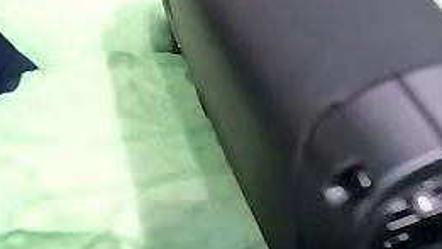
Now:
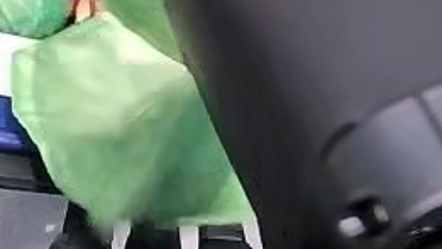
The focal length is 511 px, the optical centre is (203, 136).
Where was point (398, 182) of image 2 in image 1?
moved
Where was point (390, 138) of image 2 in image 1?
moved
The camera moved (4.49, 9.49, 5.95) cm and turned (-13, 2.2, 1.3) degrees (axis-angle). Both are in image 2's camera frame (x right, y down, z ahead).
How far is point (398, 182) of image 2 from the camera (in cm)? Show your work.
In image 1: it moved, so can't triangulate
Depth ~ 5.0 cm
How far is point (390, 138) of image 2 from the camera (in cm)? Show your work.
In image 1: it moved, so can't triangulate
Depth ~ 5.1 cm
